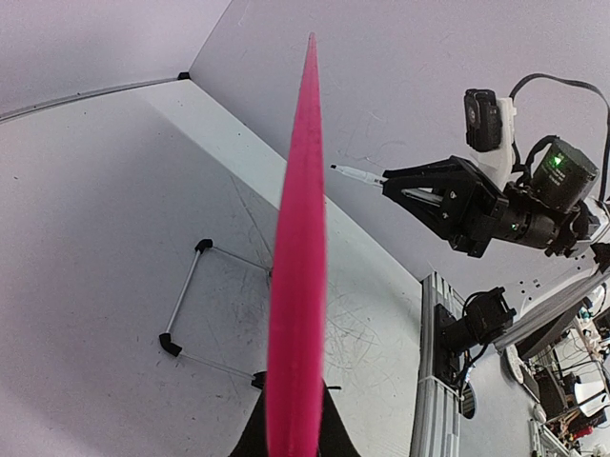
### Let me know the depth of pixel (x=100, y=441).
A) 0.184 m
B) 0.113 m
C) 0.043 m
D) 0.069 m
A)

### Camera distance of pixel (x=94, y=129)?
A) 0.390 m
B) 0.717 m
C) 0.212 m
A)

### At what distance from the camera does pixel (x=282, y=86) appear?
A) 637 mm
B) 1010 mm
A)

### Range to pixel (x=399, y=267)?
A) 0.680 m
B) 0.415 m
A)

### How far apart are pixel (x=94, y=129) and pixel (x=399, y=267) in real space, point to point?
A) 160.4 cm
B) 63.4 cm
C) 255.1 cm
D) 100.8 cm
B)

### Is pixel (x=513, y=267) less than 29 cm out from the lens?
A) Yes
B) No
B)

